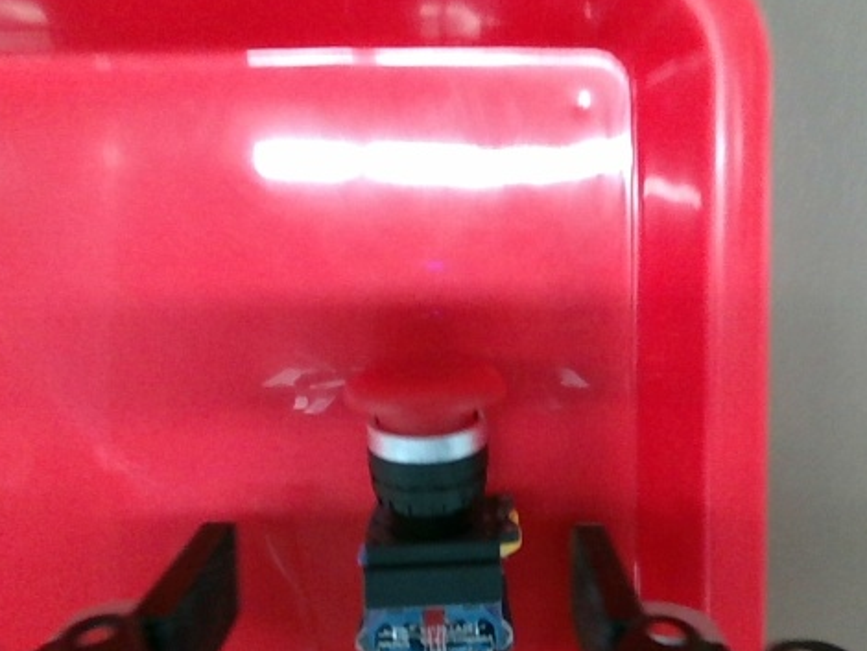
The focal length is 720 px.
Q1. Give a pixel on the red-capped push-button switch, and its distance along the optical axis in mm.
A1. (428, 467), 161 millimeters

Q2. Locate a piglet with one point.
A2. I don't see any piglet in this image.

